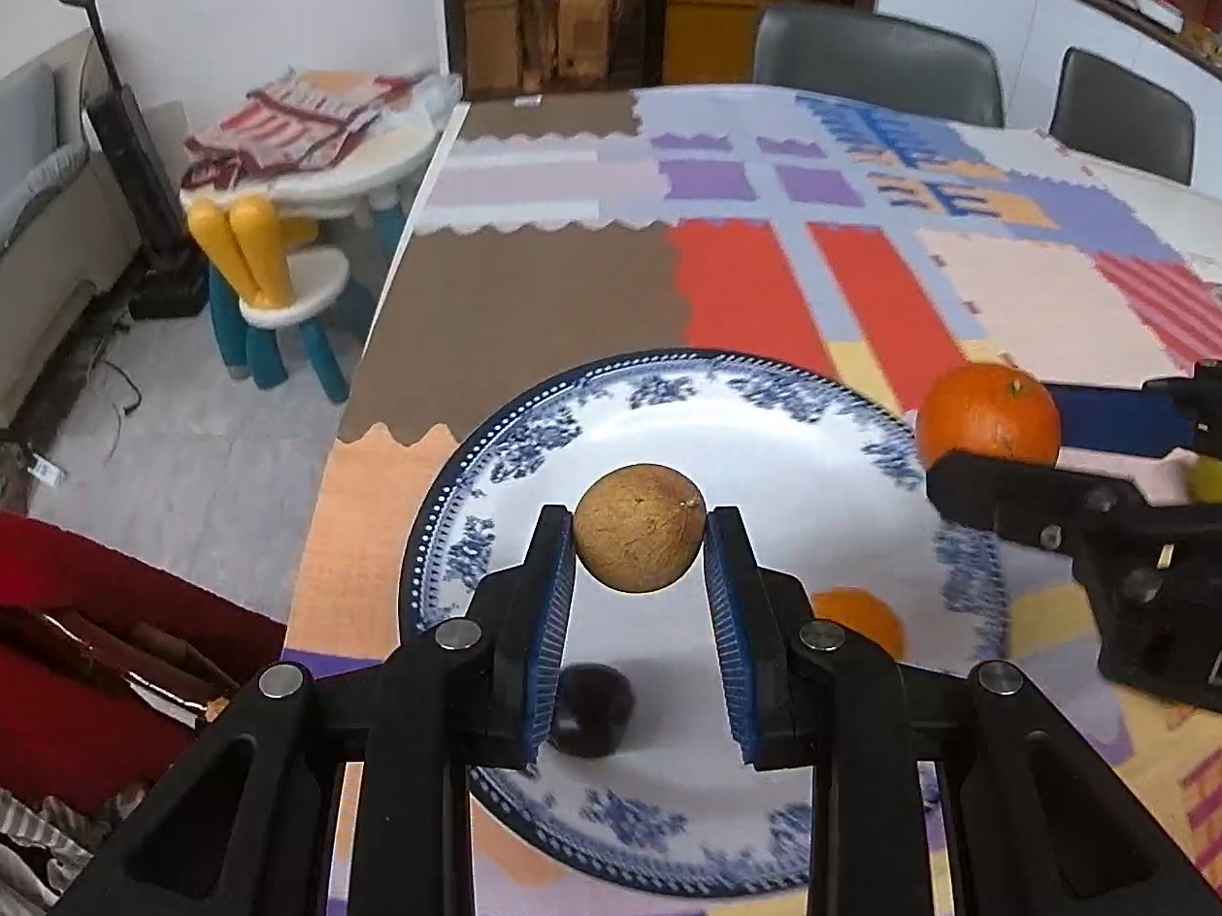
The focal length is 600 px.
Against the tan round fruit at 643,516, in depth from the camera, the blue-and-white plate at 820,473 is farther.
To be horizontally centred in the photo, the blue-and-white plate at 820,473 would need to move left.
